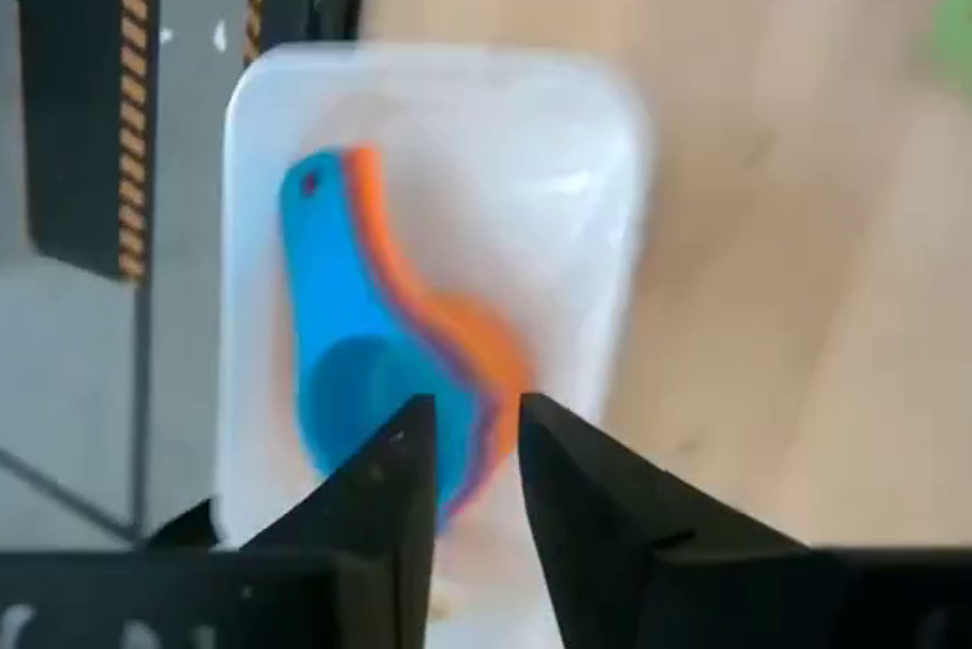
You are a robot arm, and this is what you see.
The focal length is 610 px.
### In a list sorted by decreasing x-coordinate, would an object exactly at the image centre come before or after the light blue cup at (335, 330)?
before

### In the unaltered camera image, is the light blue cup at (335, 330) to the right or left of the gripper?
left

